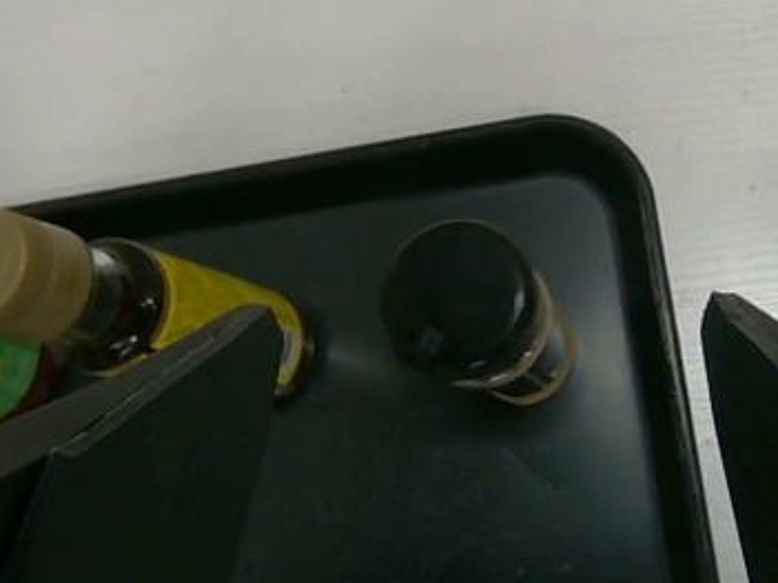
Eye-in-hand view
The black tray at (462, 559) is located 18.4 centimetres from the end effector's fingertips.
